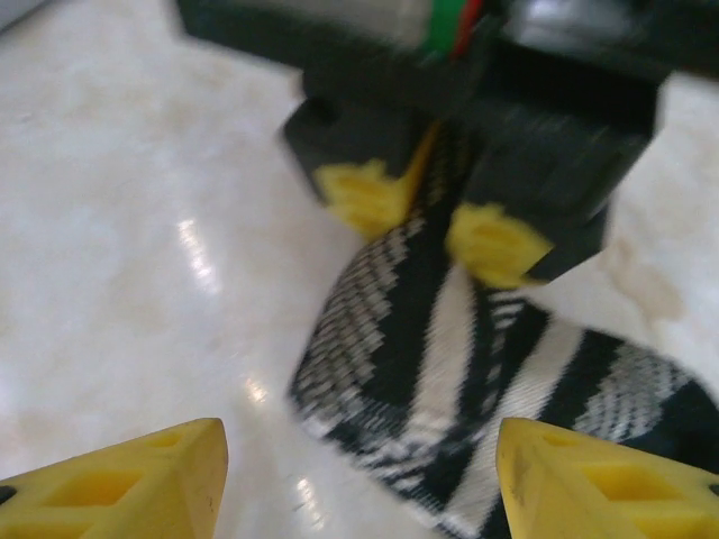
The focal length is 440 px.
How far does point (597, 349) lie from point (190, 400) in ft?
0.41

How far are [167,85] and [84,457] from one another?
5.38 inches

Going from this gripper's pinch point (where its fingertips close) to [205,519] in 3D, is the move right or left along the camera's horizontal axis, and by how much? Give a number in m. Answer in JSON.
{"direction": "left", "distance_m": 0.030}

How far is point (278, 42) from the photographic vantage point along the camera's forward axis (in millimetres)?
61

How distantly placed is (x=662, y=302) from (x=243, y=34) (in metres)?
0.19

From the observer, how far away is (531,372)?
13.4 cm

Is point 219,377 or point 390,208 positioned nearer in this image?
point 390,208

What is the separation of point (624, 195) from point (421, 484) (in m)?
0.15

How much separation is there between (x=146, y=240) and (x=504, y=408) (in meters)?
0.12

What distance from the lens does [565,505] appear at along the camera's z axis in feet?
0.21

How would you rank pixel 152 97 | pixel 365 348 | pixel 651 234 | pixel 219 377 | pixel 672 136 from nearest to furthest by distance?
1. pixel 365 348
2. pixel 219 377
3. pixel 152 97
4. pixel 651 234
5. pixel 672 136

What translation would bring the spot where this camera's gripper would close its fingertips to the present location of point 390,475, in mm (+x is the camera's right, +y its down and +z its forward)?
(8, 20, 28)

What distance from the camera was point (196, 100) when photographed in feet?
0.53

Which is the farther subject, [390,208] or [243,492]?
[243,492]

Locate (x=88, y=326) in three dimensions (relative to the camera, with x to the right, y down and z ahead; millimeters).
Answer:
(-79, 15, 128)

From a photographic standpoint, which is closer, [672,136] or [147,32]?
[147,32]

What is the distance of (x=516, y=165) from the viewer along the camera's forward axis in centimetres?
6.3

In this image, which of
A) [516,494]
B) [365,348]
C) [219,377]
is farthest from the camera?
[219,377]

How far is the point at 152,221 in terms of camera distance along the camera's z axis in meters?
0.14

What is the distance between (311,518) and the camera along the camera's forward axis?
12.3 cm

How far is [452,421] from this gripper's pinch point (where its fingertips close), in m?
0.02

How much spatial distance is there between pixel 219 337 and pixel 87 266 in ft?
0.15

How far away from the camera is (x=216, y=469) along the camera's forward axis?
0.09m

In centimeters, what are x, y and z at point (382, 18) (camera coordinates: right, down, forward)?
(0.3, -3.1, 5.4)

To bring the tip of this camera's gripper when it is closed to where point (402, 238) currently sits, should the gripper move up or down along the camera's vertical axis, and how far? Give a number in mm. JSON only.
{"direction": "up", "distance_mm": 44}

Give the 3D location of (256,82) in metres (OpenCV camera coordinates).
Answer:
(-0.040, -0.075, 0.171)

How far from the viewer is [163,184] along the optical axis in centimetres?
14.8
